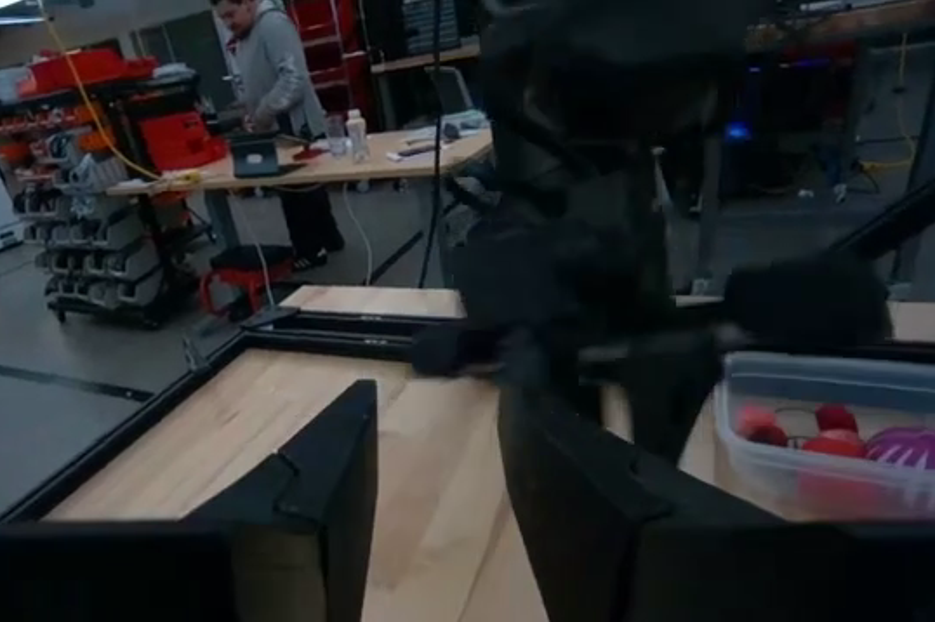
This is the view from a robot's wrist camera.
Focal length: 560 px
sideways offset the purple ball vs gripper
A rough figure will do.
313 mm to the right
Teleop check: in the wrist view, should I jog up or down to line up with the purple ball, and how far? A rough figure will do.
143 mm down
